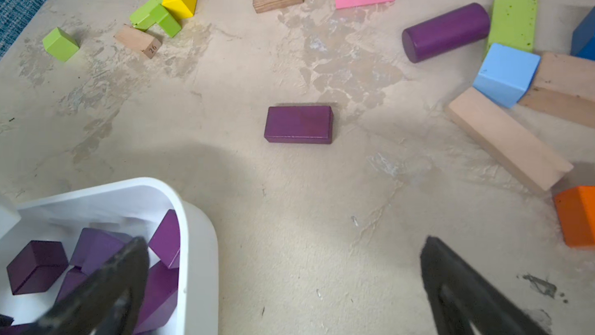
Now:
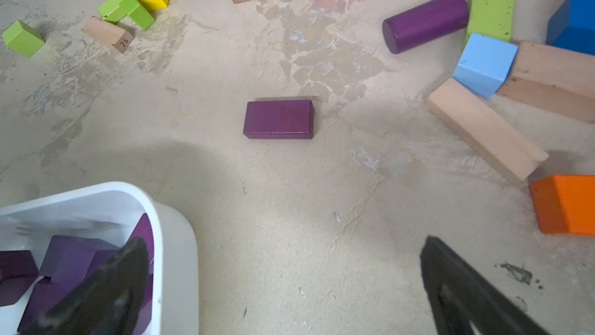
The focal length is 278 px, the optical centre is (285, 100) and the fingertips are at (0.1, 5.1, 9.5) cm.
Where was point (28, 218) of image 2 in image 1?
[60, 210]
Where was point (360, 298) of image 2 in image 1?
[377, 302]
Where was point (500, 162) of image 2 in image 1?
[522, 172]
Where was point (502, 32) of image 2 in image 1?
[524, 42]
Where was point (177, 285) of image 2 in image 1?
[199, 280]
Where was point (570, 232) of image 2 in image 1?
out of view
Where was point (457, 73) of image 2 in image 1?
[478, 82]
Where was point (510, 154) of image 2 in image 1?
[533, 164]
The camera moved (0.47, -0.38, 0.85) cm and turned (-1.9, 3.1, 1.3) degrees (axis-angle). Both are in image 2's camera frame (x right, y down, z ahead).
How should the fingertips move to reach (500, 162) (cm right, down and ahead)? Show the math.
Same point in image 1: (522, 172)
Lens distortion: small
Without the rotation = (522, 172) rotated by (1.9, -3.1, -1.3) degrees = (497, 154)
Disparity in y = 154 - 162 = -8 px, too small to triangulate
Depth ≈ 18.4 cm
Right of the camera ≈ 14.3 cm
Down from the camera ≈ 3.8 cm
From the fingertips = (right, down, depth) - fingertips = (14.3, 3.8, 18.4) - (0.1, 5.1, 9.5) = (14.2, -1.3, 8.9) cm
If I closed now, would that point be between the fingertips? no
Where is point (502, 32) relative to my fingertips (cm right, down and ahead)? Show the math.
Same point in image 1: (524, 42)
Lens distortion: small
Without the rotation = (524, 42) rotated by (1.9, -3.1, -1.3) degrees = (499, 30)
Disparity in x = 499 - 502 = -3 px, too small to triangulate
Depth ≈ 21.6 cm
Right of the camera ≈ 16.9 cm
Down from the camera ≈ -5.0 cm
From the fingertips = (right, down, depth) - fingertips = (16.9, -5.0, 21.6) - (0.1, 5.1, 9.5) = (16.8, -10.1, 12.1) cm
If I closed now, would that point be between the fingertips? no
